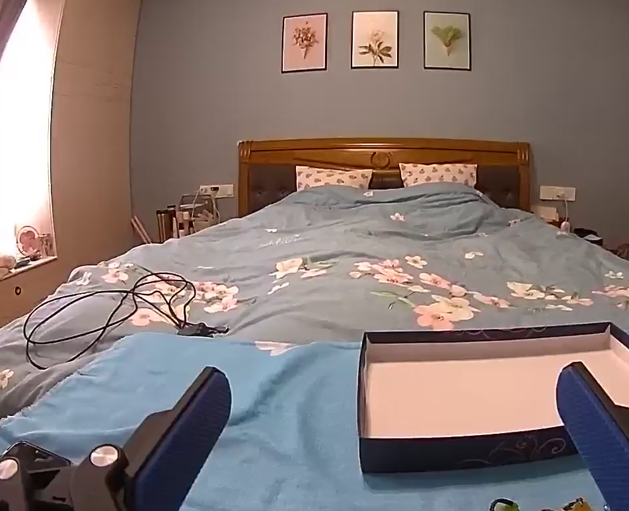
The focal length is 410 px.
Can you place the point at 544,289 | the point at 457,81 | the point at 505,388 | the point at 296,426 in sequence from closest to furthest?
the point at 296,426 < the point at 505,388 < the point at 544,289 < the point at 457,81

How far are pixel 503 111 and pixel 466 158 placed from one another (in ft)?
1.358

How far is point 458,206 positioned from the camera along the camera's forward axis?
1904 mm

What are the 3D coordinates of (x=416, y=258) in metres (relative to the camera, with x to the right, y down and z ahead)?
(0.277, 0.008, 1.085)

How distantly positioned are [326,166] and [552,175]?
1.417 metres

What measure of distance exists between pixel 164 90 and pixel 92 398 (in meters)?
2.756

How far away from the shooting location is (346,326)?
0.644 metres

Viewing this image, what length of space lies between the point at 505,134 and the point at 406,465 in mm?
2417

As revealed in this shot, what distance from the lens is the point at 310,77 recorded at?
2.389 meters

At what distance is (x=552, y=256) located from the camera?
1162 mm

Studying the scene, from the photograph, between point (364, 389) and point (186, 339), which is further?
point (186, 339)

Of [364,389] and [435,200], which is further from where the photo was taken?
[435,200]

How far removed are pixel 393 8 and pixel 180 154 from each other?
67.01 inches

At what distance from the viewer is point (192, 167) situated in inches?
105.40

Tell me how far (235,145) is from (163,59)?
0.909 meters

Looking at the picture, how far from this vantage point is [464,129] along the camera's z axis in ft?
7.430

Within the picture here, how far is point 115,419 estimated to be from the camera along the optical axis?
12.20 inches

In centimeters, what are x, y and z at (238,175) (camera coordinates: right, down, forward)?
(-49.3, -50.5, 254.4)

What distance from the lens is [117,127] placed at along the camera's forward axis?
8.444 ft

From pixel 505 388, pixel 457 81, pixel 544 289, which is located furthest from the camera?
pixel 457 81

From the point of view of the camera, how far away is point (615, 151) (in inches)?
81.10

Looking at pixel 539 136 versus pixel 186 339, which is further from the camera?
pixel 539 136

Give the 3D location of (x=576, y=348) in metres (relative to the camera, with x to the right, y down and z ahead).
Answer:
(0.296, 0.110, 0.388)
